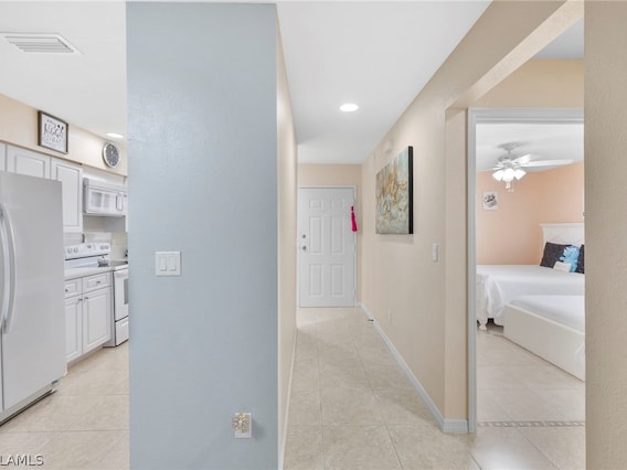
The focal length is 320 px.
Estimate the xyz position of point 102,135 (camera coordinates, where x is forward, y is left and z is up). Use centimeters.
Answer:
(387, 255, 121)

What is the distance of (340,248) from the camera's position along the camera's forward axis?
541 centimetres

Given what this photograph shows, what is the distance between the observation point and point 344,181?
543cm

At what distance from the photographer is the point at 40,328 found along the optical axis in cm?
247

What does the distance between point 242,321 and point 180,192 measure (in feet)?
2.33

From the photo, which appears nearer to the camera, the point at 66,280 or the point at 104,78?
the point at 104,78

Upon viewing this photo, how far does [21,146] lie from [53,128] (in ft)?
1.38

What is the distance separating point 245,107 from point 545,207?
21.3 ft

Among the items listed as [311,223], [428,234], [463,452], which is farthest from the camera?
[311,223]

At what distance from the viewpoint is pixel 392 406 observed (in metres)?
2.37

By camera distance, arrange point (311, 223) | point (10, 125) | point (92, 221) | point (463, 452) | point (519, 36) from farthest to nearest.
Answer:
point (311, 223) → point (92, 221) → point (10, 125) → point (463, 452) → point (519, 36)

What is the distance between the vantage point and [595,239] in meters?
0.99

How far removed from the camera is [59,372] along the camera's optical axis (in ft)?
8.66

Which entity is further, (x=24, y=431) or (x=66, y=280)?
(x=66, y=280)

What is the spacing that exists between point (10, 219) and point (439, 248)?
2.98 meters

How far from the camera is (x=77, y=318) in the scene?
10.1 ft

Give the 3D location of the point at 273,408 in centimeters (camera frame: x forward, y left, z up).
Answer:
(159, 20, -87)

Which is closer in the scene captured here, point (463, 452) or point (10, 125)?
point (463, 452)

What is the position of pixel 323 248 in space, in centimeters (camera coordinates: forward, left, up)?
(539, -18, -23)

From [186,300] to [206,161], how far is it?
27.5 inches

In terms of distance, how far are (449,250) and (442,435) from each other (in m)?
1.19

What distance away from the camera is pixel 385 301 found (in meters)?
3.75

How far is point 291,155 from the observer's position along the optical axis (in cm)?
305
